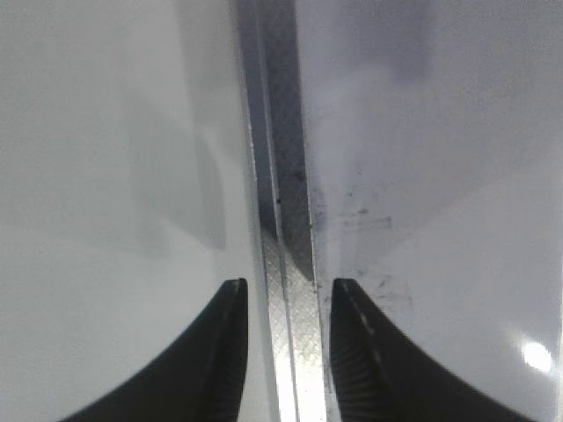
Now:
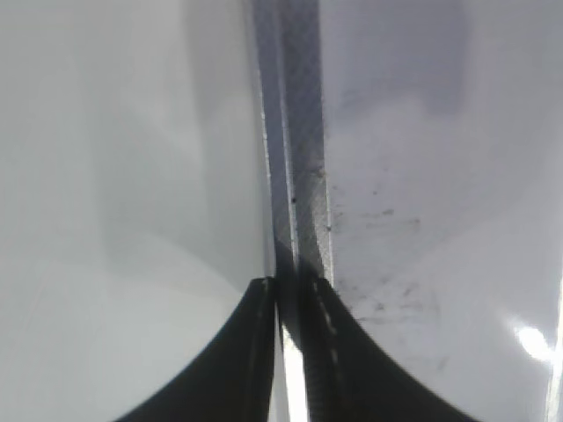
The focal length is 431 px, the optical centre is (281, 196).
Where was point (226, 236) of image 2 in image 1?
[220, 234]
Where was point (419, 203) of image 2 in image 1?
[389, 203]
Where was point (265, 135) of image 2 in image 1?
[252, 144]
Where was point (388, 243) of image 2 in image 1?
[363, 239]
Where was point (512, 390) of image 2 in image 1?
[483, 377]
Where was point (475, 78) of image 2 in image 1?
[434, 94]
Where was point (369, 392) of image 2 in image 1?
on the gripper
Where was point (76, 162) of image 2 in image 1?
[88, 169]
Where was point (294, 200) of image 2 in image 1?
[278, 201]
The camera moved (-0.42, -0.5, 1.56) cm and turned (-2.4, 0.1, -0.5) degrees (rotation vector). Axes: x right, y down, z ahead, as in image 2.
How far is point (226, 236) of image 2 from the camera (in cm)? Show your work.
In image 1: (220, 234)
Lens distortion: small
Without the rotation = (220, 234) rotated by (2.4, -0.1, 0.5) degrees = (219, 215)
Parallax in y = 215 - 236 = -21 px
Pixels from centre = 215 - 196 = 19 px
Depth = (focal length · move down - pixels from centre · move ahead) / parallax = (431 · (-0.5) - 19 · 1.56) / (-21) = (-215.5 - 29.64) / (-21) = -245.14 / (-21) = 11.7 cm
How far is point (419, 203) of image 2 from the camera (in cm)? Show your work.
In image 1: (389, 203)
Lens distortion: small
Without the rotation = (389, 203) rotated by (2.4, -0.1, 0.5) degrees = (388, 186)
Parallax in x = 388 - 419 = -31 px
Pixels from centre = 388 - 281 = 107 px
Depth = (focal length · move right - pixels from centre · move ahead) / parallax = (431 · (-0.42) - 107 · 1.56) / (-31) = (-181.02 - 166.92) / (-31) = -347.94 / (-31) = 11.2 cm
